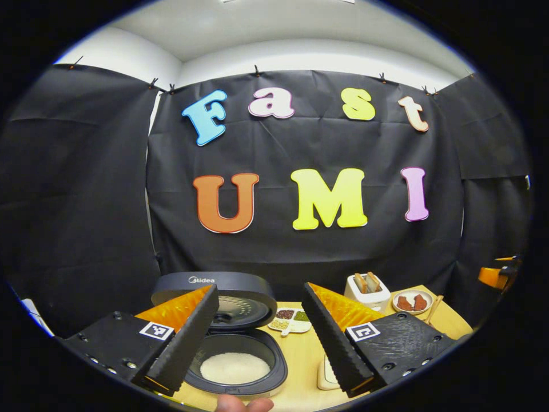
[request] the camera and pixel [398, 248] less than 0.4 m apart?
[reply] No
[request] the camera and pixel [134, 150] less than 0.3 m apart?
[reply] No
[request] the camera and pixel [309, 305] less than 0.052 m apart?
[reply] No
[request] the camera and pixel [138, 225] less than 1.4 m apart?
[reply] Yes
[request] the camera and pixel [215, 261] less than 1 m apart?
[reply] Yes
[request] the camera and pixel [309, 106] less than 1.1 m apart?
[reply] Yes
